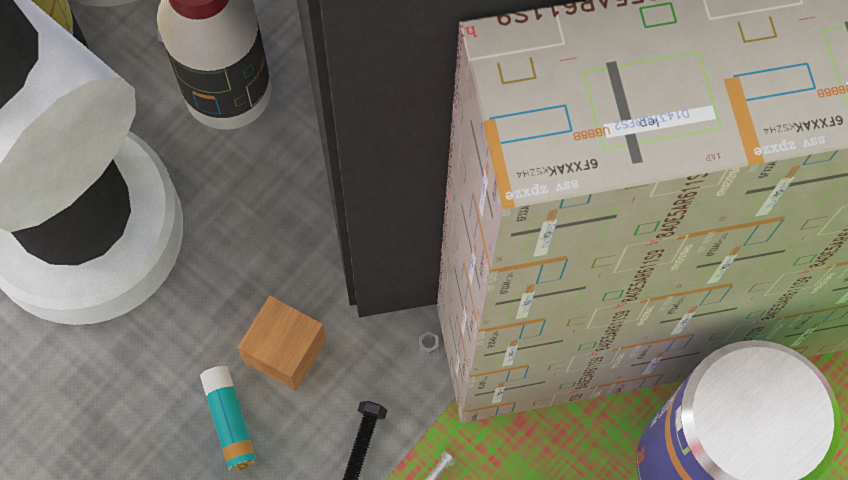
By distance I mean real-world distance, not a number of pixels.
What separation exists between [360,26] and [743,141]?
117mm

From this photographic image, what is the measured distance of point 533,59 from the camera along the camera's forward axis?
0.397m

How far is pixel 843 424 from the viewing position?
0.674 meters

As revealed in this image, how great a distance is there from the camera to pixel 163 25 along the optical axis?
0.643 m

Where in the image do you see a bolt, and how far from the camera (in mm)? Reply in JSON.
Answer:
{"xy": [363, 437], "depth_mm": 660}

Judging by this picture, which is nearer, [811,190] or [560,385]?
[811,190]

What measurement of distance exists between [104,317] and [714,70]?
1.261 feet

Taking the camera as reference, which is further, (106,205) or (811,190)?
(106,205)

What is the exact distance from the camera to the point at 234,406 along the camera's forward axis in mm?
660

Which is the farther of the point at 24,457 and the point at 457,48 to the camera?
the point at 24,457

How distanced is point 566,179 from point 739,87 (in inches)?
2.35

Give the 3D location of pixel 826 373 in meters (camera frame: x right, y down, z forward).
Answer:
(0.205, 0.068, 0.683)

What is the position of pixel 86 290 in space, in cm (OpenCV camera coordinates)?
(-16.5, 2.5, 65.5)

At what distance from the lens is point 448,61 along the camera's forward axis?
0.431 metres

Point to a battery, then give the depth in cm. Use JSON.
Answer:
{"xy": [228, 418], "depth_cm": 65.6}

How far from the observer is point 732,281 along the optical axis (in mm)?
510

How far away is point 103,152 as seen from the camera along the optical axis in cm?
55.8

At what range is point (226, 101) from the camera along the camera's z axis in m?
0.690

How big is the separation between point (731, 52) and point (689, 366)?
278mm
